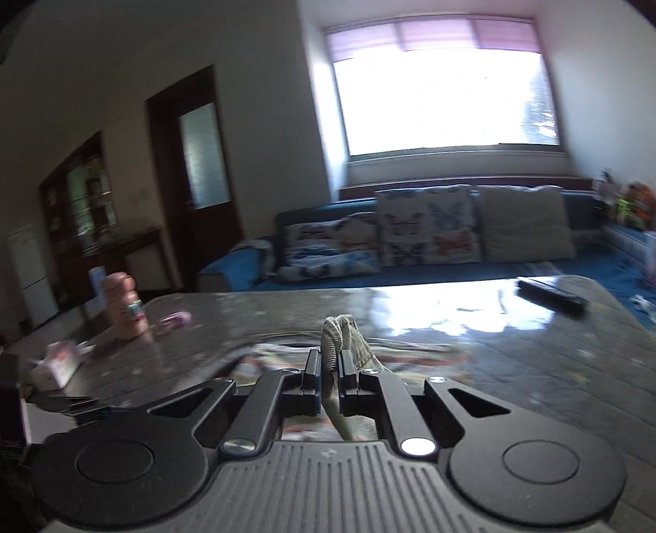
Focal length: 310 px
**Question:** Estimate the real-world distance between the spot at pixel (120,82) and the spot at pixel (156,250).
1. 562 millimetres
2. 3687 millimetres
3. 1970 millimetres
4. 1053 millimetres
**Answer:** 3.

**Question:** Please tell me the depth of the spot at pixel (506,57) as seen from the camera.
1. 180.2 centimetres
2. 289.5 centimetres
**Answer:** 1.

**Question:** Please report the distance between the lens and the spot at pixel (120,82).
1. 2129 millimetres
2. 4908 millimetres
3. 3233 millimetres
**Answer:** 1.

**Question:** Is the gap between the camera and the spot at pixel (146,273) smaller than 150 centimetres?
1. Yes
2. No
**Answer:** 2.

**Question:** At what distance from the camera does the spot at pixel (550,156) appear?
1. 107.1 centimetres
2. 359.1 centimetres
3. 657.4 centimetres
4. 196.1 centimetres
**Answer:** 4.

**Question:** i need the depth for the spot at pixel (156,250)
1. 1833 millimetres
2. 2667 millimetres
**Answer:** 2.

